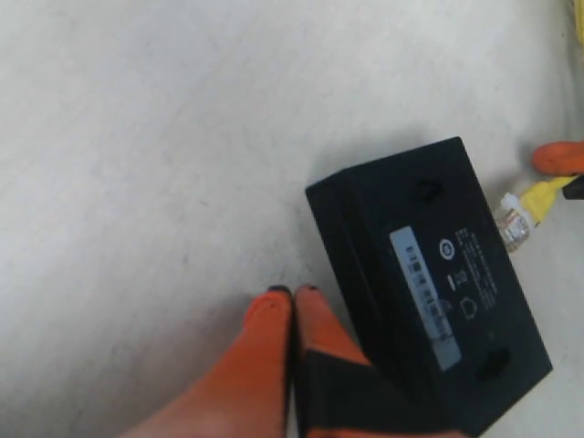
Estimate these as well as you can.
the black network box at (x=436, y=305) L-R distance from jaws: 4 centimeters to the right
